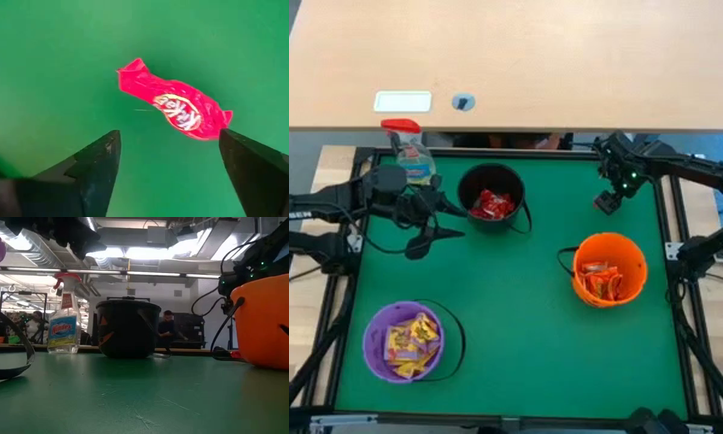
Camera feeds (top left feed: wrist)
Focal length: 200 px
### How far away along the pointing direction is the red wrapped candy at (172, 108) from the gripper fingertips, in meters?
0.025

